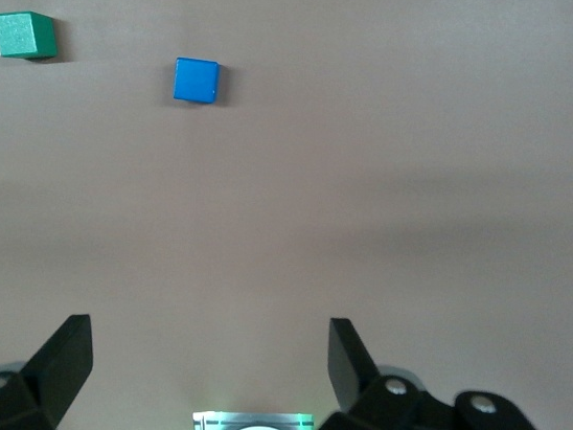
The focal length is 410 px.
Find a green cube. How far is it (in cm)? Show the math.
Location: (25, 32)
Edges: (25, 12), (25, 58)
Size in pixels = 58 - 12 = 46 px
Physical size ≈ 5.4 cm
Depth = focal length × physical size / size in pixels = 410 × 5.4 / 46 = 48.1 cm
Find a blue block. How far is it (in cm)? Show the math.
Location: (195, 84)
Edges: (174, 78), (218, 83)
Size in pixels = √((218 - 174)² + (83 - 78)²) = 44 px
Physical size ≈ 5.4 cm
Depth = focal length × physical size / size in pixels = 410 × 5.4 / 44 = 50.3 cm
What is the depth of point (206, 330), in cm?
63.1
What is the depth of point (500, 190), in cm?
55.9
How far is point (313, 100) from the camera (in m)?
0.541
